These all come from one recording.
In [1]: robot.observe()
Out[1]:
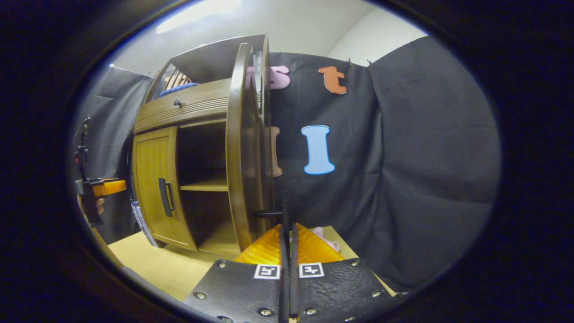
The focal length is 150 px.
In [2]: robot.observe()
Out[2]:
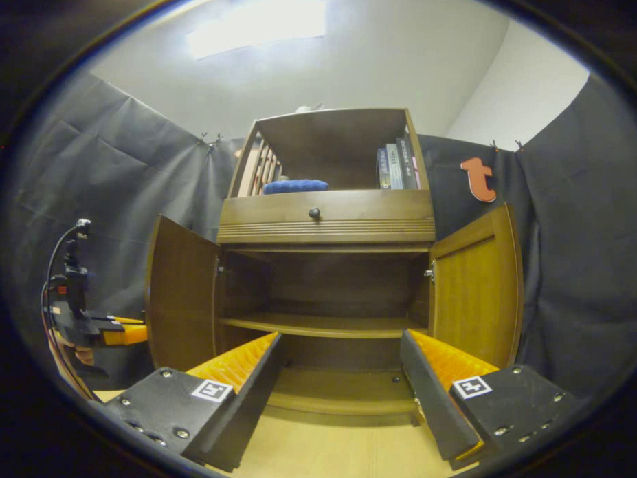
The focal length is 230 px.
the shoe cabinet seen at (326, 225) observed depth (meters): 0.51
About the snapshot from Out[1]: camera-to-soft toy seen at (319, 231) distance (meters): 0.62
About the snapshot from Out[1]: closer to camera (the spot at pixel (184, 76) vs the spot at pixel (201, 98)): spot at pixel (201, 98)
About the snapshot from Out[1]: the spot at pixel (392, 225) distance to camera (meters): 0.67
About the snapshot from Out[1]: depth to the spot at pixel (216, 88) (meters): 0.35
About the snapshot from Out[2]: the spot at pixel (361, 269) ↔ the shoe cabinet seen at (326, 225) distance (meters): 0.42
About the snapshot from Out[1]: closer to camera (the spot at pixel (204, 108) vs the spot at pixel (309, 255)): spot at pixel (309, 255)
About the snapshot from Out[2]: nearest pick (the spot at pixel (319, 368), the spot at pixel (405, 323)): spot at pixel (405, 323)
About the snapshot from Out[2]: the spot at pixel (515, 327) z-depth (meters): 0.15
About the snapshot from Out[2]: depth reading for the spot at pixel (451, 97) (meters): 1.75
